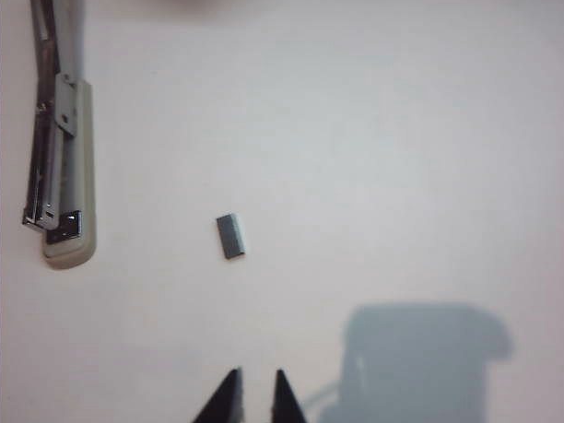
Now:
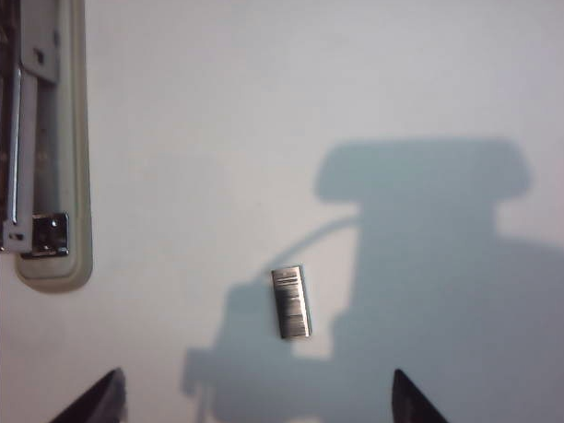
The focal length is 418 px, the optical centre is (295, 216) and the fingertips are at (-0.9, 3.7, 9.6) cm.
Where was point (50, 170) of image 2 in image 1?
[69, 187]
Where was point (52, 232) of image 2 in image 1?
[69, 225]
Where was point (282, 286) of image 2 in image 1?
[223, 226]
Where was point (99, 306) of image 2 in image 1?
[100, 271]
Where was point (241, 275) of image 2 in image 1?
[196, 225]
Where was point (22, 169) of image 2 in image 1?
[53, 178]
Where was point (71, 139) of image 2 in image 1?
[83, 167]
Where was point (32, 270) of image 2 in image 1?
[53, 250]
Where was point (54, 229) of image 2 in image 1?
[71, 222]
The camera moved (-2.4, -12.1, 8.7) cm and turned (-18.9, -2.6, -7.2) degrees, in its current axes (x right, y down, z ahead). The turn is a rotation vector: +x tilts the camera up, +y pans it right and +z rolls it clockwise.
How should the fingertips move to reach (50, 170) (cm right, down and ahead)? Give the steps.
In image 1: (69, 187)
Lens distortion: small
With the camera's turn undone = (69, 187) rotated by (18.9, 2.6, 7.2) degrees = (88, 12)
Shift in y = 12 - 170 = -158 px
Pixels from centre = 12 - 216 = -204 px
Depth = (focal length * move down - pixels from centre * move ahead) / shift = (418 * (-12.1) - (-204) * 8.7) / (-158) = (-5057.8 - (-1774.8)) / (-158) = -3283 / (-158) = 20.8 cm
Right of the camera = (x - centre x) * depth / focal length = (50 - 295) * 20.8 / 418 = -12.2 cm
Down from the camera = (y - centre y) * depth / focal length = (170 - 216) * 20.8 / 418 = -2.3 cm
Offset = (right, down, depth) - fingertips = (-12.2, -2.3, 20.8) - (-0.9, 3.7, 9.6) = (-11.3, -6.0, 11.2) cm
Between the fingers? no
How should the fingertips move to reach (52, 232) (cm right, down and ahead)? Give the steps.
In image 1: (69, 225)
Lens distortion: small
With the camera's turn undone = (69, 225) rotated by (18.9, 2.6, 7.2) degrees = (90, 56)
Shift in y = 56 - 232 = -176 px
Pixels from centre = 56 - 216 = -160 px
Depth = (focal length * move down - pixels from centre * move ahead) / shift = (418 * (-12.1) - (-160) * 8.7) / (-176) = (-5057.8 - (-1392)) / (-176) = -3665.8 / (-176) = 20.8 cm
Right of the camera = (x - centre x) * depth / focal length = (52 - 295) * 20.8 / 418 = -12.1 cm
Down from the camera = (y - centre y) * depth / focal length = (232 - 216) * 20.8 / 418 = 0.8 cm
Offset = (right, down, depth) - fingertips = (-12.1, 0.8, 20.8) - (-0.9, 3.7, 9.6) = (-11.2, -2.9, 11.2) cm
Between the fingers? no
